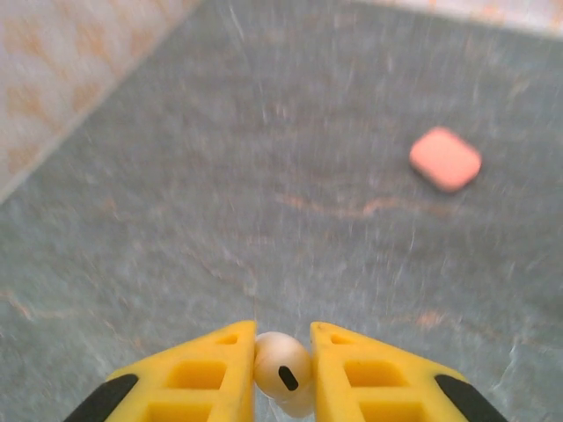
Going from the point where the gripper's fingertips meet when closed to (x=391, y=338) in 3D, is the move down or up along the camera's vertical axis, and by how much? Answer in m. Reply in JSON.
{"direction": "down", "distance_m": 0.071}

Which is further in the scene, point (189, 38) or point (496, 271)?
point (189, 38)

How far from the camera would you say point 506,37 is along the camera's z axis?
0.388 metres

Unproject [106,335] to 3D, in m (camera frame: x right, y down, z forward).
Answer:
(-0.182, 0.130, 0.347)

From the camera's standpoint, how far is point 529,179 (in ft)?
1.012

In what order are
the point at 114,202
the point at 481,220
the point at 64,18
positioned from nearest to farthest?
the point at 481,220
the point at 114,202
the point at 64,18

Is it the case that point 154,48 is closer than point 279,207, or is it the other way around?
point 279,207

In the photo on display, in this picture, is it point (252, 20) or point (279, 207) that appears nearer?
point (279, 207)

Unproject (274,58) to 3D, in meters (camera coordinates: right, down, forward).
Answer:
(-0.014, -0.205, 0.470)

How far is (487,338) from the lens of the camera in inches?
10.34

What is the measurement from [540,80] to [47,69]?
2.184 ft

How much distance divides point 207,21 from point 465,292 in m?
0.537

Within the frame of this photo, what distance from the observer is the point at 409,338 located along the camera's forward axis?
10.89 inches

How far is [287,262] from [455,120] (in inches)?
8.94

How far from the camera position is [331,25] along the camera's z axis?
47.2cm

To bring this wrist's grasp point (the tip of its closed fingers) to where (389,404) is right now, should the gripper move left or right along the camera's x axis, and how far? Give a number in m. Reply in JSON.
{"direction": "right", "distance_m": 0.017}

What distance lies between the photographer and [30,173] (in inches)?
19.52

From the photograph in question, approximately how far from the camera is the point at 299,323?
303 millimetres

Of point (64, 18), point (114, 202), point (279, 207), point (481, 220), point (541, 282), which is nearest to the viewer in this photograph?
point (541, 282)

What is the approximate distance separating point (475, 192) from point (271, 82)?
0.280m

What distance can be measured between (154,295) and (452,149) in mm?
327

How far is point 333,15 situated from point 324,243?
34.1 cm

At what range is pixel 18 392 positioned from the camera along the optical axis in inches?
13.55

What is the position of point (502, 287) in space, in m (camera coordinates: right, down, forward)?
(0.176, 0.065, 0.276)

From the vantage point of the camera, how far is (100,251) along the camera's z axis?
1.304 feet

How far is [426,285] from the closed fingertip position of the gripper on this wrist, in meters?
0.233

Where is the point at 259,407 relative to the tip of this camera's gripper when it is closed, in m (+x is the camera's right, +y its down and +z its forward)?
(-0.021, 0.129, 0.188)
